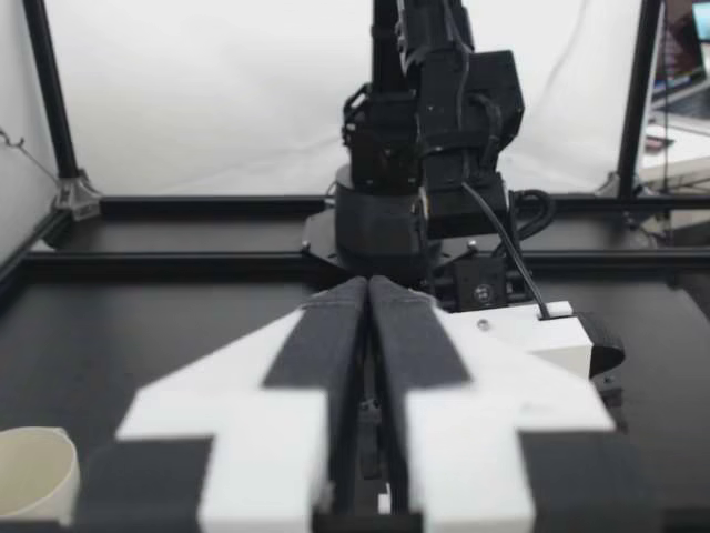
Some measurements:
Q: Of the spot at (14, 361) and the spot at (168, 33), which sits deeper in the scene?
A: The spot at (168, 33).
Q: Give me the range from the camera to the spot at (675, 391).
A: 57.6 cm.
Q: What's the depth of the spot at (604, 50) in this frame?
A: 85.8 cm.
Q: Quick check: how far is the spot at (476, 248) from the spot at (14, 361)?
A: 45.8 cm.
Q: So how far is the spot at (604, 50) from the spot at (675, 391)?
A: 46.0 cm.
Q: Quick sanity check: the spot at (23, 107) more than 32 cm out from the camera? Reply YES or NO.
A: YES.
